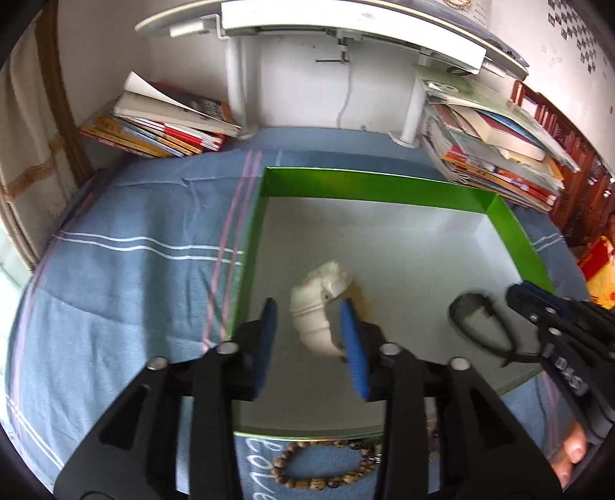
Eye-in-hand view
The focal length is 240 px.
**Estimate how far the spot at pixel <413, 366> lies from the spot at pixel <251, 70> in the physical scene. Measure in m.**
0.513m.

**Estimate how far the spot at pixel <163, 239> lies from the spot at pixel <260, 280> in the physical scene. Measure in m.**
0.139m.

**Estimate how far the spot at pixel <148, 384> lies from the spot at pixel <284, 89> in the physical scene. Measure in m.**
0.508m.

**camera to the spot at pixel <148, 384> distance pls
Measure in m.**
0.051m.

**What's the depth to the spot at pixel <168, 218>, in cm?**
25.9cm.

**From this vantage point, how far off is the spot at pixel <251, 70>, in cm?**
36.9cm.

